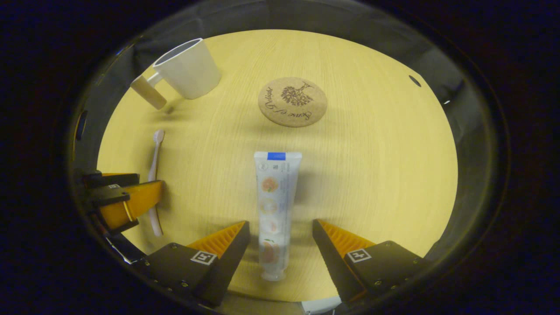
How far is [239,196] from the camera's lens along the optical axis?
0.467 ft

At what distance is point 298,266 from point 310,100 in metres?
0.24

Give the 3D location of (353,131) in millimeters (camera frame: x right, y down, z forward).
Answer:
(93, -44, 160)

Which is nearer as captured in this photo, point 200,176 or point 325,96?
point 200,176

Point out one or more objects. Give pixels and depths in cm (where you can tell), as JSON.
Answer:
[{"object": "round cork coaster", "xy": [292, 101], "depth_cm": 16.3}, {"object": "white toothpaste tube", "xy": [273, 205]}]

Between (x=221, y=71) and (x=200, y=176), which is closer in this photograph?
(x=200, y=176)

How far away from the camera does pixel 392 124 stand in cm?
16.5

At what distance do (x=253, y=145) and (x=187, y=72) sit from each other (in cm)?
13.9

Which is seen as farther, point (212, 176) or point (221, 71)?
point (221, 71)

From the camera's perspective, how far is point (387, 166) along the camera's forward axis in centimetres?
15.2

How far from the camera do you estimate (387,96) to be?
0.580 feet

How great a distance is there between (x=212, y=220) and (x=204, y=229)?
21 mm

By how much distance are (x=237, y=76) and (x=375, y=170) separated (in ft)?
0.82

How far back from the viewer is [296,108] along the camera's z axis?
0.527ft

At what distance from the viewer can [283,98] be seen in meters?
0.16

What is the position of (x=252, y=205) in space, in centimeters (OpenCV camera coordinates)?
(-3.0, 5.4, 14.1)

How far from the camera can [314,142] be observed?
6.14 inches

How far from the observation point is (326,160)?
15.2 centimetres
